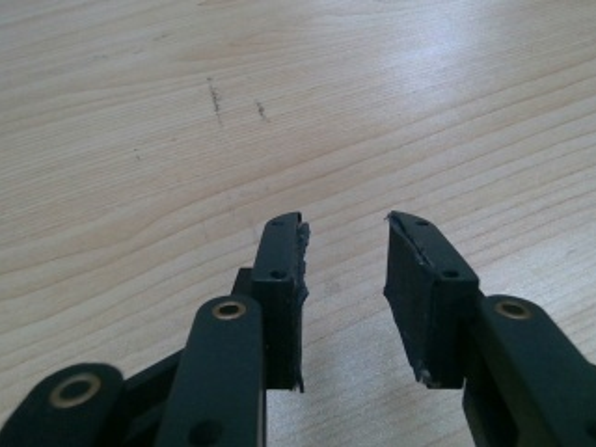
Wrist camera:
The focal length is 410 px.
[INFO] real distance the spot at x=568, y=256 to the spot at x=453, y=360: 9 cm.
[INFO] camera-to-spot at x=159, y=179 distance: 19 cm.
[INFO] the spot at x=84, y=246 or the spot at x=568, y=256 in front: The spot at x=568, y=256.
[INFO] est. distance the spot at x=159, y=179 to the spot at x=164, y=328: 7 cm.
[INFO] far object the spot at x=164, y=328 vs the spot at x=453, y=360: The spot at x=164, y=328.
